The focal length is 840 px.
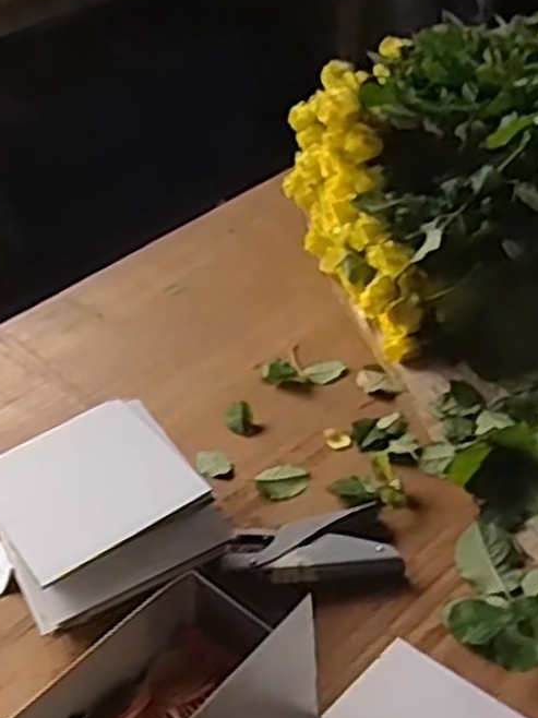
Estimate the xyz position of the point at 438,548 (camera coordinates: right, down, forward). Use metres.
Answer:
(0.149, 0.167, 0.742)

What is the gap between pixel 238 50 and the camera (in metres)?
2.463

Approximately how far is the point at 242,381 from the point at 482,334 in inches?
10.74

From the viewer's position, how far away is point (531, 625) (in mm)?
651

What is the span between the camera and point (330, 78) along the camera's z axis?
119.1 cm

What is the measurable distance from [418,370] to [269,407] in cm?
17.1

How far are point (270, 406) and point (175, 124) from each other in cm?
174.3

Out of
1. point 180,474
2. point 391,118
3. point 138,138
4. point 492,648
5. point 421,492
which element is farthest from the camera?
point 138,138

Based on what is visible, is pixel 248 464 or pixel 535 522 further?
pixel 248 464

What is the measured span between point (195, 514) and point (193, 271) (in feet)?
1.684

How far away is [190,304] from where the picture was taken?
1.106 meters

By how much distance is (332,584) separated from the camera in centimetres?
71.3

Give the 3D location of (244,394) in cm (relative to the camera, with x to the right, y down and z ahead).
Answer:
(-2.7, 4.0, 94.3)

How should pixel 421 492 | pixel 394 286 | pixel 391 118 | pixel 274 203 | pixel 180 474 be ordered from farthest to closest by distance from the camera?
1. pixel 274 203
2. pixel 391 118
3. pixel 394 286
4. pixel 421 492
5. pixel 180 474

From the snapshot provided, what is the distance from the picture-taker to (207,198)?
255.5cm

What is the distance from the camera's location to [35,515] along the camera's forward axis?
2.215 feet

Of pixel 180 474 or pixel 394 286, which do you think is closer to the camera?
pixel 180 474

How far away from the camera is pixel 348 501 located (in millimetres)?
790

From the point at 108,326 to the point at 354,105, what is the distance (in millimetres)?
404

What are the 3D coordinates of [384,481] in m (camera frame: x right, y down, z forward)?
(0.108, 0.116, 0.790)

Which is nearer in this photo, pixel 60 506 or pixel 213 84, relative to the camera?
pixel 60 506

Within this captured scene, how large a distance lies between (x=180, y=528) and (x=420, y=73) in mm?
795

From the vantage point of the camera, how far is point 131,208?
8.314ft
